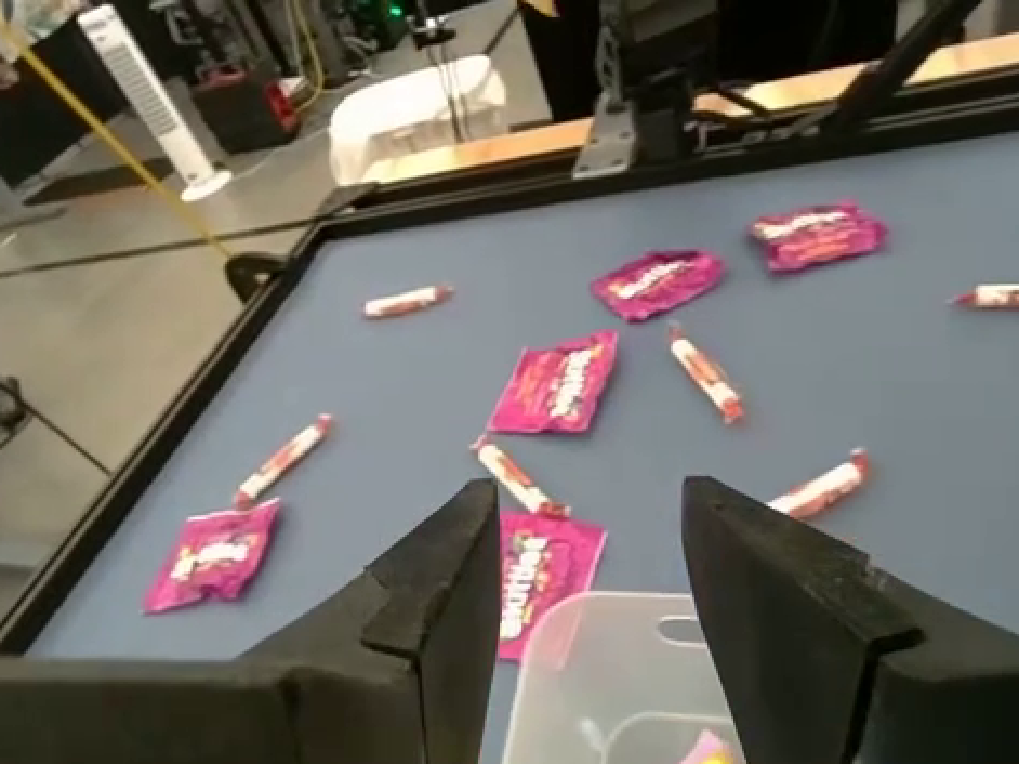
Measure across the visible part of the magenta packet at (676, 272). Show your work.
Actual size ≈ 8.8 cm
Edge pixels: (608, 306), (713, 255)
Apparent size = √((713 − 608)² + (306 − 255)²) = 117 px
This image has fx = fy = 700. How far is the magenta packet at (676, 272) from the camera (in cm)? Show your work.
Distance = focal length × actual size / apparent size = 700 × 8.8 / 117 = 52.6 cm
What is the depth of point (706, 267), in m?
0.508
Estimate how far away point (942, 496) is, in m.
0.326
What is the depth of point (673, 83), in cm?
58.3
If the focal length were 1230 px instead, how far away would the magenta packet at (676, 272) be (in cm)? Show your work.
Distance = focal length × actual size / apparent size = 1230 × 8.8 / 117 = 92.5 cm
